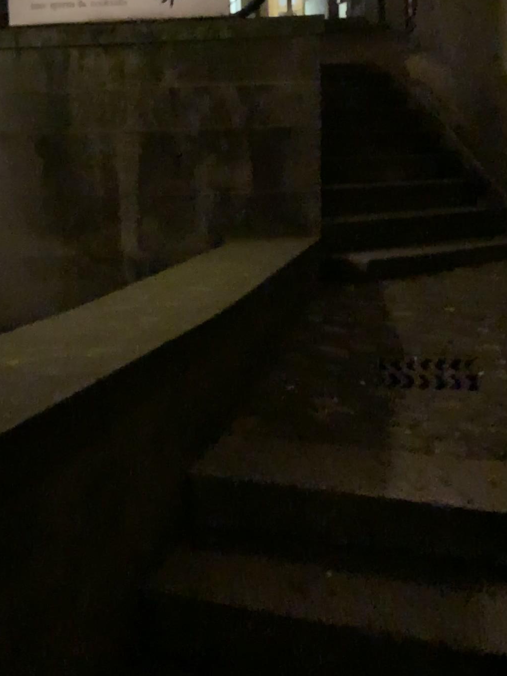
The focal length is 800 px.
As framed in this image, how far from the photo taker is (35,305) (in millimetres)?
4803

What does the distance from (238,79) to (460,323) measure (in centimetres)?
190

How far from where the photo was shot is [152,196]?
4618 mm

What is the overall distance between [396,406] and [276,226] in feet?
7.30

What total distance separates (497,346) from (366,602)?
1.72m

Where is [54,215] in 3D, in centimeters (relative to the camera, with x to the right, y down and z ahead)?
(-117, -72, 467)

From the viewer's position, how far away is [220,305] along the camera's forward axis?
2.46 m

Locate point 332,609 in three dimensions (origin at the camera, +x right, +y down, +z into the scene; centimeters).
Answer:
(17, 59, 176)

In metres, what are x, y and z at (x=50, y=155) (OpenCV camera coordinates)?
(-1.17, -1.06, 4.59)

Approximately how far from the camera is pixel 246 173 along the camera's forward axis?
454cm

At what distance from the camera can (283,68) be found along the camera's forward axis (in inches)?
174

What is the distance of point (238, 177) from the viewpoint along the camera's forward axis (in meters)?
4.54

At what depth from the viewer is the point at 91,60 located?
4.47 m

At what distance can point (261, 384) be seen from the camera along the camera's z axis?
9.20 feet

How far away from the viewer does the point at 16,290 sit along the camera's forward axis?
188 inches
